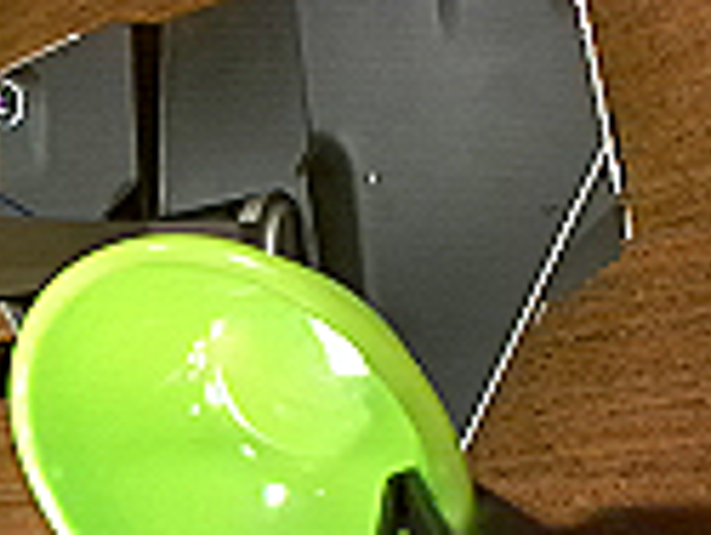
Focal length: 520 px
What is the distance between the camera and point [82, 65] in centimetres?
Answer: Around 56.6 cm
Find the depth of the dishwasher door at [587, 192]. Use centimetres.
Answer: I don't see any dishwasher door in this image.
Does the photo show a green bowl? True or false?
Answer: True
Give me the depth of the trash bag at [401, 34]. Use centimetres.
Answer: No trash bag in view, so I can't say.
